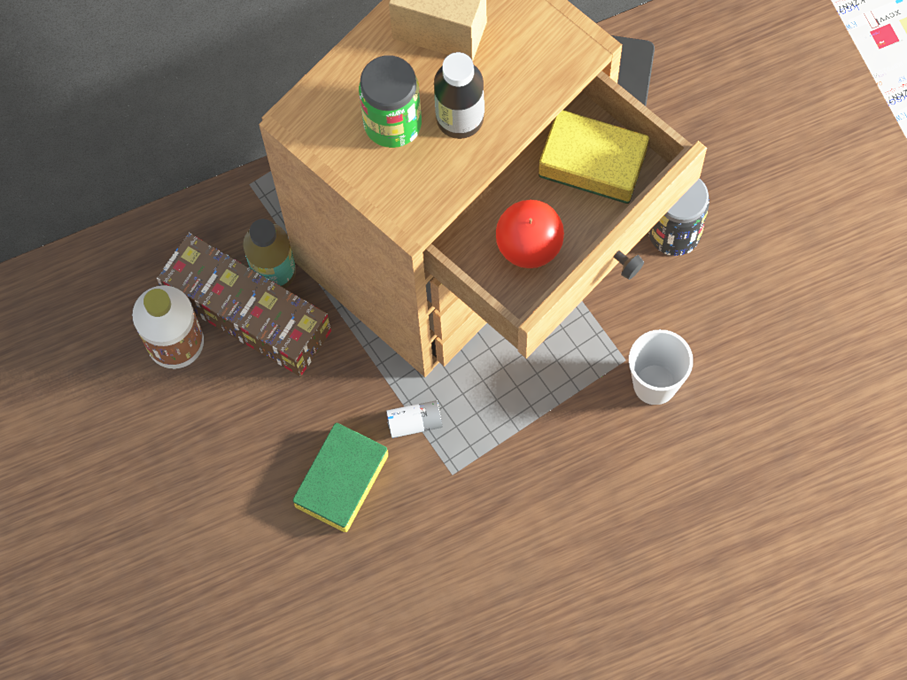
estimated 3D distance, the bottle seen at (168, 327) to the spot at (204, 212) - 0.2 meters
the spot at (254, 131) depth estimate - 3.3 meters
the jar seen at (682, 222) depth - 2.5 meters
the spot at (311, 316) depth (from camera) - 2.5 meters
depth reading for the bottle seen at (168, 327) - 2.4 meters
